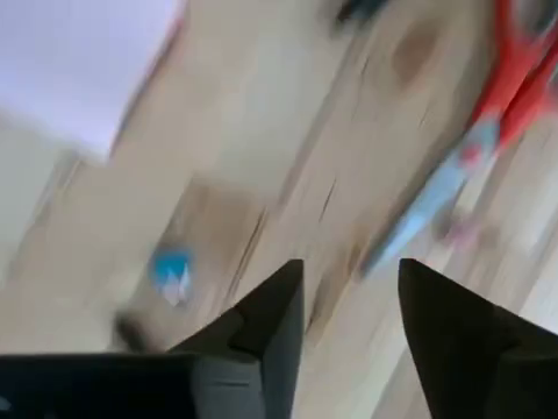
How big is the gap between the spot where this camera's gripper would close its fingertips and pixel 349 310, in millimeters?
85

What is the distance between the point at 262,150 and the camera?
0.577 ft

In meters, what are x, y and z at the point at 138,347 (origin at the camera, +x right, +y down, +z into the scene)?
(-0.063, 0.063, 0.179)

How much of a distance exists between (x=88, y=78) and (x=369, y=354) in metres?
0.180

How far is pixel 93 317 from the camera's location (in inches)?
6.97

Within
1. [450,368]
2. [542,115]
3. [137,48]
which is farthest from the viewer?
[542,115]

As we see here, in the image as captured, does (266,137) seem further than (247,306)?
Yes

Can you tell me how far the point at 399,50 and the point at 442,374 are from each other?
153mm

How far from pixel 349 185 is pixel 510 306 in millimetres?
113

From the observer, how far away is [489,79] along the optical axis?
0.586 ft

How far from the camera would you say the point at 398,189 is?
0.182m

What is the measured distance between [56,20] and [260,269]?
0.134 metres

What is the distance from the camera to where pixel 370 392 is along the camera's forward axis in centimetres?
19.0

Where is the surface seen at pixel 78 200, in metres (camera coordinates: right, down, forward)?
(-0.086, -0.004, 0.172)

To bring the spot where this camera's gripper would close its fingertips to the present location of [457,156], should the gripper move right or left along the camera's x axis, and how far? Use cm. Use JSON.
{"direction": "right", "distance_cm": 6.8}

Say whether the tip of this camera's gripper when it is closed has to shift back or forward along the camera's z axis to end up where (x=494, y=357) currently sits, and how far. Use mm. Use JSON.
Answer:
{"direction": "back", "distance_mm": 51}

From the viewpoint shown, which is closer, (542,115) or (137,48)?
(137,48)

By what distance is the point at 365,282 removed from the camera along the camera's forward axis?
0.185 meters

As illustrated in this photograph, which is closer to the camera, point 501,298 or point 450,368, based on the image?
point 450,368

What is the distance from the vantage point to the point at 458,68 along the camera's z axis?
0.179 metres

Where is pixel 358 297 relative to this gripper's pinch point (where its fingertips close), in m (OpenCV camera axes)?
(0.017, 0.025, 0.078)

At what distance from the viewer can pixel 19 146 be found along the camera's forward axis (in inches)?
6.66

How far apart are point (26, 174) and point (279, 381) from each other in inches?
6.04

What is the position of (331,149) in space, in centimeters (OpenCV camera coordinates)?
(2.6, -2.9, 17.8)

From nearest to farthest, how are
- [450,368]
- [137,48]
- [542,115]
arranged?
[450,368] → [137,48] → [542,115]

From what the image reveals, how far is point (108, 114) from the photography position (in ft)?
0.545

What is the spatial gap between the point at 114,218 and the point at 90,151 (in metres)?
0.030
